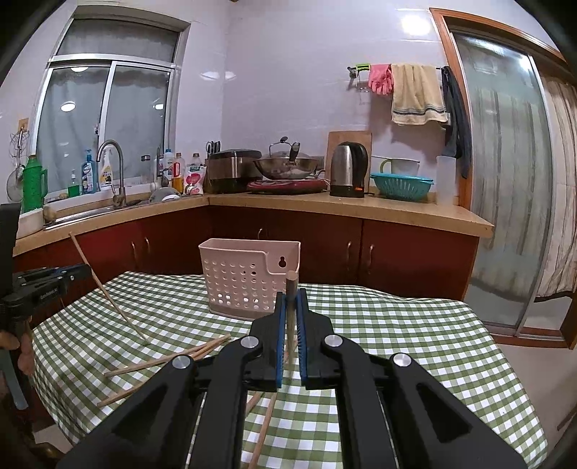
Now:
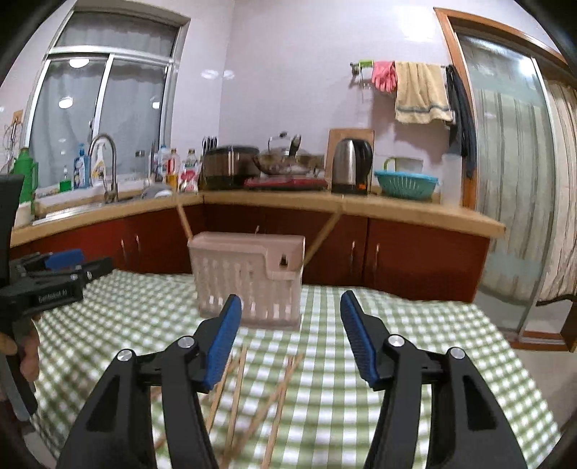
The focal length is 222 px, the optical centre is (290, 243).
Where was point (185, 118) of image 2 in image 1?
[188, 121]
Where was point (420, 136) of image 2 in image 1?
[416, 137]
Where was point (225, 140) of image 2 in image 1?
[228, 143]
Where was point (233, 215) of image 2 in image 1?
[237, 217]
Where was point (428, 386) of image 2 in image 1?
hidden
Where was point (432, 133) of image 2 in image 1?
[428, 134]
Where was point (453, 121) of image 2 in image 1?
[448, 122]
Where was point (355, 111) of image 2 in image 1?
[353, 113]
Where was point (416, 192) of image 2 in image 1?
[411, 193]
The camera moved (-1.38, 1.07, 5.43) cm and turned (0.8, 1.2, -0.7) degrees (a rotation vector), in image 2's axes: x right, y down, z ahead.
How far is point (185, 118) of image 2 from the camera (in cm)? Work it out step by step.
Match in image 1: (188, 121)
Lens distortion: too large to triangulate
Estimated depth ~ 129.8 cm
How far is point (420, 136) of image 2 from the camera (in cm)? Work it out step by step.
Match in image 1: (416, 137)
Lens distortion: too large to triangulate
Estimated depth ~ 88.9 cm
